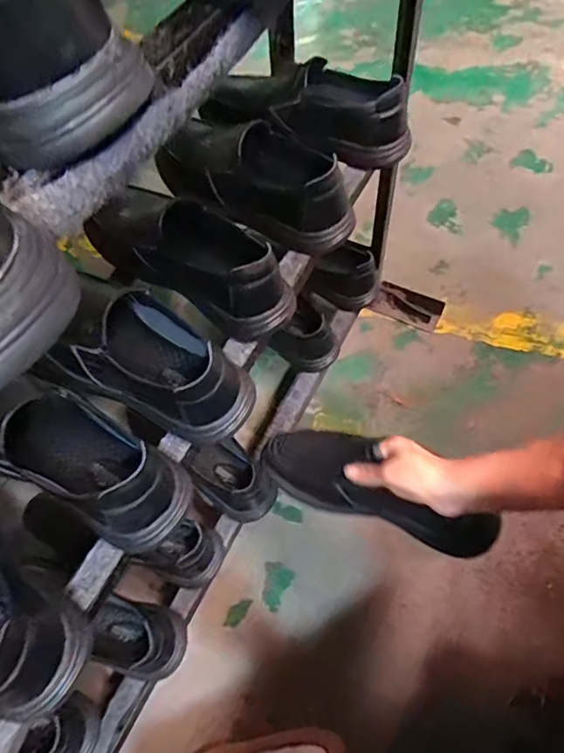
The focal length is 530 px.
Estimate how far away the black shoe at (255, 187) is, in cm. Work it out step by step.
Opposite edges: (171, 137), (355, 225)
True size parallel to the image plane ~ 23.4 cm
Apparent size = sqrt((355 - 171)**2 + (225 - 137)**2) = 204 px
Depth = focal length * true size / apparent size = 530 * 23.4 / 204 = 60.8 cm
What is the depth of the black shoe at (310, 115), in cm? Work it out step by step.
Opposite edges: (209, 95), (410, 145)
True size parallel to the image plane ~ 26.4 cm
Apparent size = sqrt((410 - 209)**2 + (145 - 95)**2) = 207 px
Depth = focal length * true size / apparent size = 530 * 26.4 / 207 = 67.6 cm
